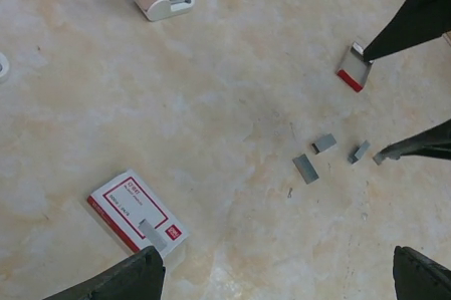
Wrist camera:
The small red-edged box at pixel (134, 212) measures 4.0cm across.
Measured point to point, the stapler at pixel (161, 1) and the red logo at pixel (174, 232) are 21.5cm apart.
The estimate for the length of the small red-edged box at pixel (134, 212) is 6.8cm.
The small red-edged box at pixel (134, 212) has a depth from the camera of 28.6cm.
